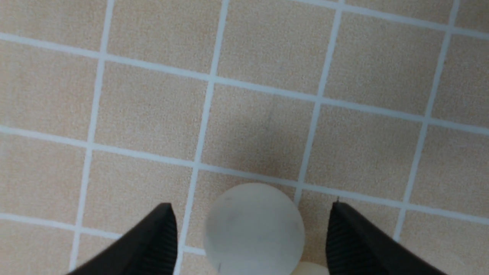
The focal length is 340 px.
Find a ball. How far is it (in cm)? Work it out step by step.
Position in the image: (253, 236)
Endpoints: (204, 229), (304, 229)
Apparent span = 304 - 204 = 100 px
Real span ≈ 3.7 cm
Depth = focal length * real span / apparent span = 340 * 3.7 / 100 = 12.6 cm
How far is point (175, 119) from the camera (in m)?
0.151
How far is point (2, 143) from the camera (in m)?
0.152
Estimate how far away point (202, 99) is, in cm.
15.0
